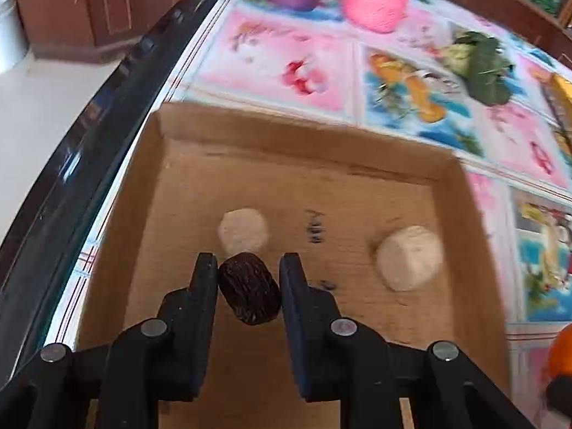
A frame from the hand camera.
What width must the gripper clear to close on the dark brown wrinkly fruit at (245,281)? Tell me briefly. Answer: Around 1.9 cm, I'd say.
Compute the depth of the dark brown wrinkly fruit at (245,281) in camera coordinates. Answer in a sentence. Answer: That's 11.7 cm.
